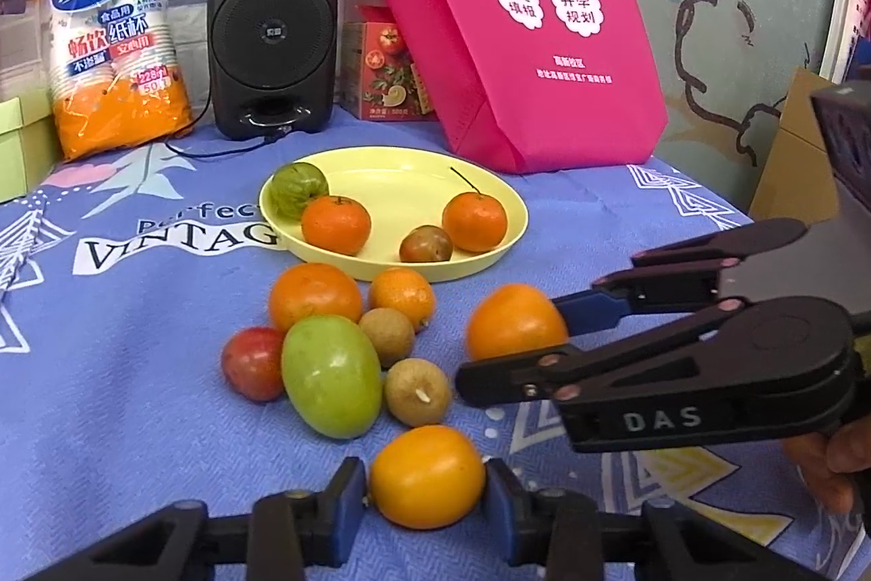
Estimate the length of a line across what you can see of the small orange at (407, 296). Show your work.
Real size ≈ 3.3 cm
Edge pixels: (373, 279), (434, 310)
Apparent size = √((434 - 373)² + (310 - 279)²) = 68 px
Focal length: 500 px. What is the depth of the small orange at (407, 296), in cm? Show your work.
Distance from the camera = focal length · real size / apparent size = 500 · 3.3 / 68 = 24.3 cm
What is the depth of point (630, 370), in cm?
13.0
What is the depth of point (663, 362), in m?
0.12
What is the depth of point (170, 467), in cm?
16.9
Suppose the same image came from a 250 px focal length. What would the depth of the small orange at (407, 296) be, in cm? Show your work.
Distance from the camera = focal length · real size / apparent size = 250 · 3.3 / 68 = 12.1 cm
